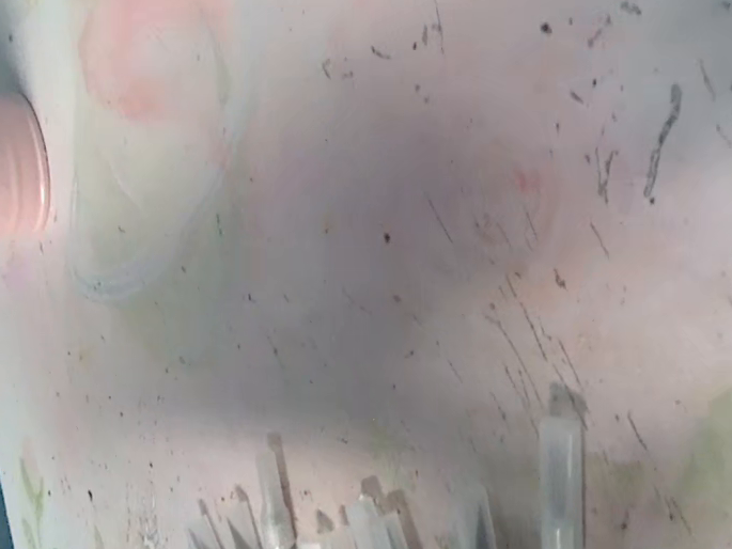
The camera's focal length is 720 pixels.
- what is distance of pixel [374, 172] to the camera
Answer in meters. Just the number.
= 0.257
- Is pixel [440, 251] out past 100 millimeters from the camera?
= yes
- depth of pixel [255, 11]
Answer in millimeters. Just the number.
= 293
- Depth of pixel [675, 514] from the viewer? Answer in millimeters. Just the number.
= 190
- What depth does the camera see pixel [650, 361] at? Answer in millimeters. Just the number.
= 186
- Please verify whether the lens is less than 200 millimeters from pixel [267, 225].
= no
